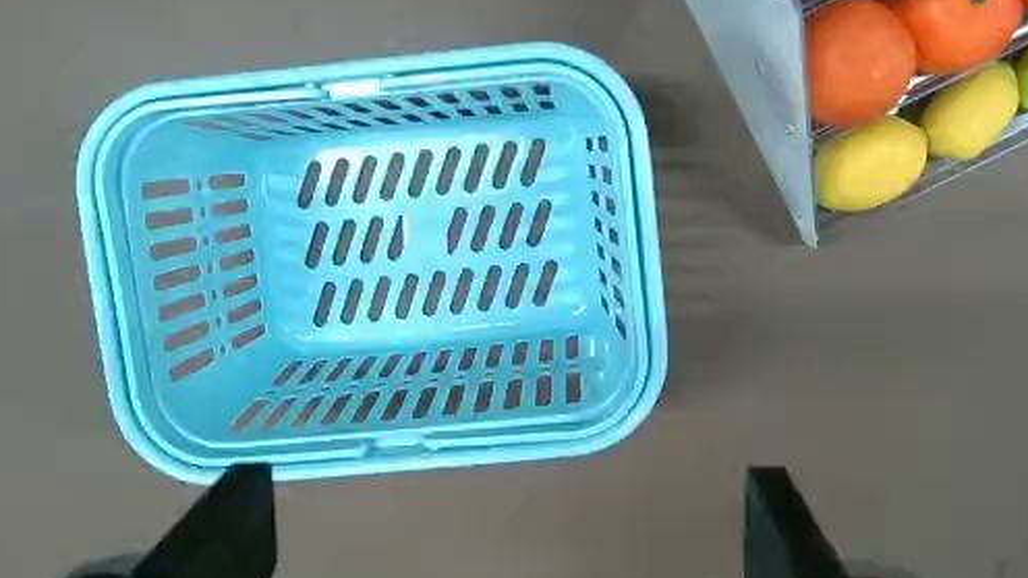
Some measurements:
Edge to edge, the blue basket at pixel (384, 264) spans 32.2 centimetres.
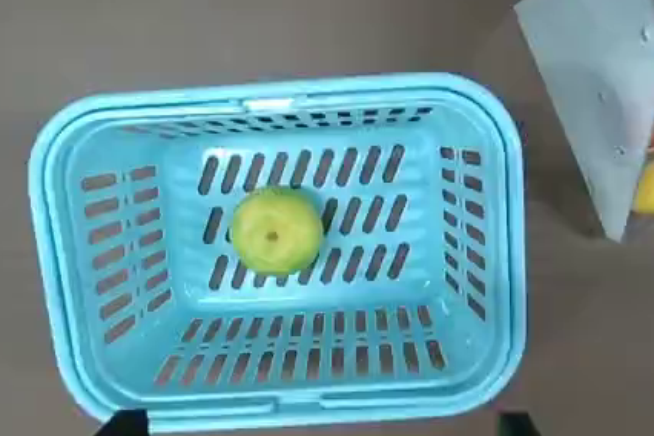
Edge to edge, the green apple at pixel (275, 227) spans 7.8 centimetres.
